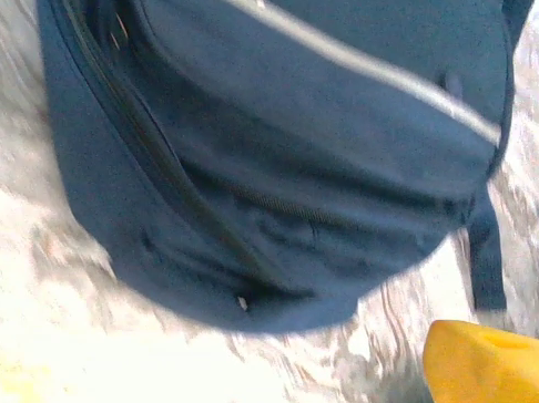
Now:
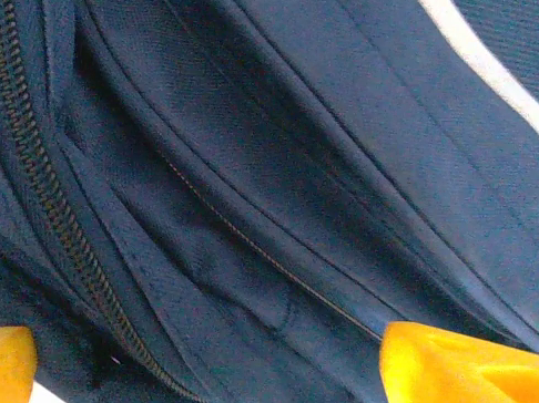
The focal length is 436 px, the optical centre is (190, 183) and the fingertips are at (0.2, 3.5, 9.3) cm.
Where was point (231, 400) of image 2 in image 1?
[311, 285]
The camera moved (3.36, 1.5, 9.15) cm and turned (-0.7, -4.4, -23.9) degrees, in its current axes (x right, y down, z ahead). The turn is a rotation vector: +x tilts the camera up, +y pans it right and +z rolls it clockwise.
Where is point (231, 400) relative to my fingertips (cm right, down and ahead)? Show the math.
Match in image 1: (311, 285)
Lens distortion: small
Without the rotation = (311, 285) rotated by (0.7, 4.4, 23.9) degrees = (294, 329)
Parallax in y = 329 - 400 = -71 px
Pixels from centre = 329 - 183 = 146 px
Depth = (focal length · move down - pixels from centre · move ahead) / parallax = (436 · 1.5 - 146 · 9.15) / (-71) = (654 - 1335.9) / (-71) = -681.9 / (-71) = 9.6 cm
Right of the camera = (x - centre x) · depth / focal length = (231 - 190) · 9.6 / 436 = 0.9 cm
Down from the camera = (y - centre y) · depth / focal length = (400 - 183) · 9.6 / 436 = 4.8 cm
From the fingertips = (right, down, depth) - fingertips = (0.9, 4.8, 9.6) - (0.2, 3.5, 9.3) = (0.7, 1.3, 0.3) cm
Between the fingers? maybe
